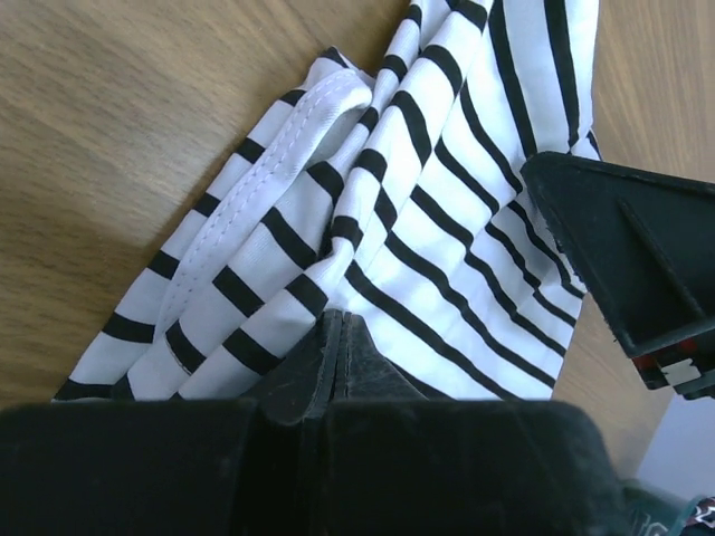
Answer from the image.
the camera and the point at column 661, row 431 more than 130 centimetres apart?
No
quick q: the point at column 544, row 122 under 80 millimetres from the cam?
No
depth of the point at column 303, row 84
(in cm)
Approximately 12.1 centimetres
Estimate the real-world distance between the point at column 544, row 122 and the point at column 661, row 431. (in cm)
Approximately 66.2 centimetres
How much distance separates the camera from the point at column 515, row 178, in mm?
Approximately 180 millimetres
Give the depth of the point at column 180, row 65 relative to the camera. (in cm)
Approximately 10.1 centimetres
